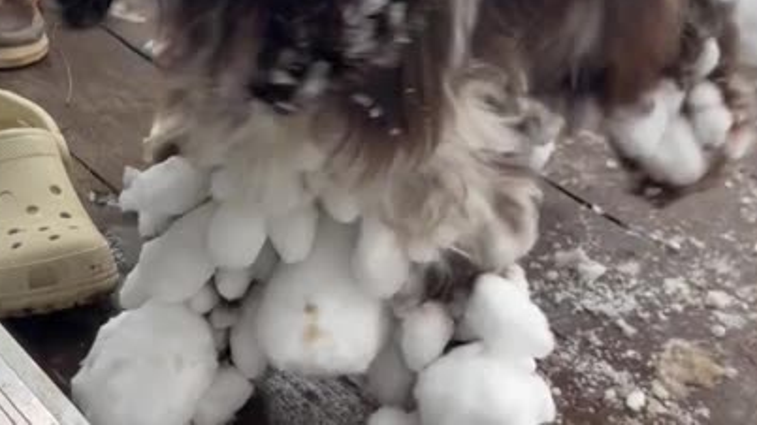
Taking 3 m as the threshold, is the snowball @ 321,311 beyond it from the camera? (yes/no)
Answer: no
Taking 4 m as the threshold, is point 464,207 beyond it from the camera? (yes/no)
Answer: no
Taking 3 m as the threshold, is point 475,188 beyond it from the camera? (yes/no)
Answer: no
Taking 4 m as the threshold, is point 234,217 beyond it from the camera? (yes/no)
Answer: no
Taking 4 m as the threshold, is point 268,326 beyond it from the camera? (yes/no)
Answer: no
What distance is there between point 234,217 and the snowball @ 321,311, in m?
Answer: 0.094 m
